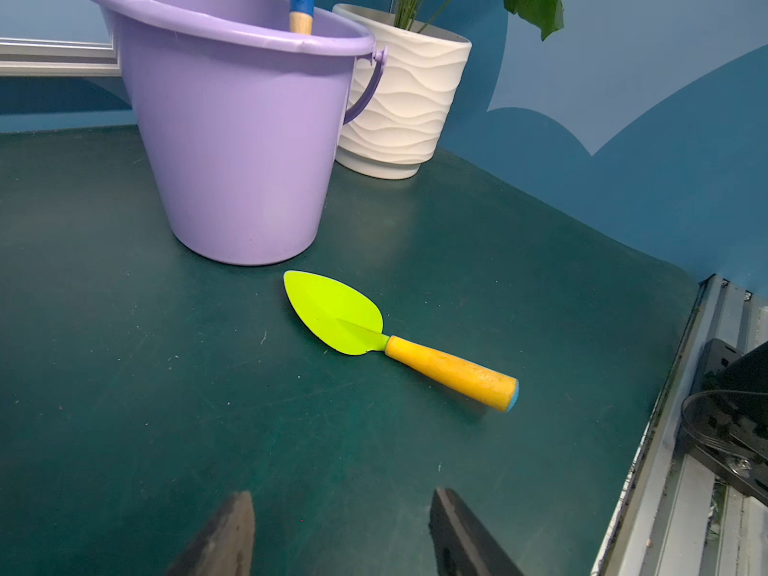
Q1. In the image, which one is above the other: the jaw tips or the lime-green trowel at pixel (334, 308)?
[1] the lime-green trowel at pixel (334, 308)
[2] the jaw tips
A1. [1]

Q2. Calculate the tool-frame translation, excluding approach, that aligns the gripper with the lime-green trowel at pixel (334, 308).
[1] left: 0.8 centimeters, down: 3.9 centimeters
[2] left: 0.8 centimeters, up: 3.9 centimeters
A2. [1]

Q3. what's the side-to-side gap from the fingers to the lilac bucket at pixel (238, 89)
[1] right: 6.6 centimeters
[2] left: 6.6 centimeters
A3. [2]

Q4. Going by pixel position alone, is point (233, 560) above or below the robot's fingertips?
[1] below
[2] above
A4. [1]

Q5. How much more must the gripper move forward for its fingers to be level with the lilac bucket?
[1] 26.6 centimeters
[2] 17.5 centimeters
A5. [2]

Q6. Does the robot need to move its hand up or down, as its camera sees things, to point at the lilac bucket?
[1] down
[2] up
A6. [2]

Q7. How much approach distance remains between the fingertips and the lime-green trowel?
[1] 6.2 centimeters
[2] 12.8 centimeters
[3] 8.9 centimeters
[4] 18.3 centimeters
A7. [4]

